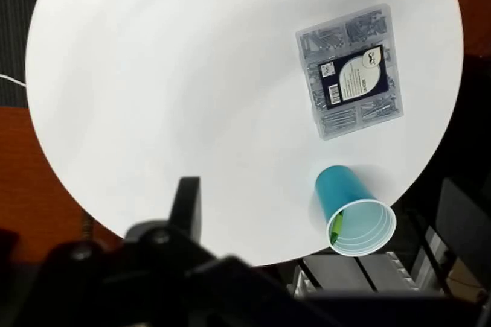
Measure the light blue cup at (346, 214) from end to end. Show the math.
Physical span ≈ 12.7 cm
Edge pixels: (315, 184), (381, 246)
Apparent span = √((381 - 315)² + (246 - 184)²) = 91 px
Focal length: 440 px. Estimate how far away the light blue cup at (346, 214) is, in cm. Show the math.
Distance from the camera = focal length × physical span / apparent span = 440 × 12.7 / 91 = 61.4 cm
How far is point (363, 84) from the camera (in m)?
0.61
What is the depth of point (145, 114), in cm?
60.9
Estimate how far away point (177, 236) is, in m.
0.12
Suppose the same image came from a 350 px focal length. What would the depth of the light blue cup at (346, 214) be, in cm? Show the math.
Distance from the camera = focal length × physical span / apparent span = 350 × 12.7 / 91 = 48.8 cm
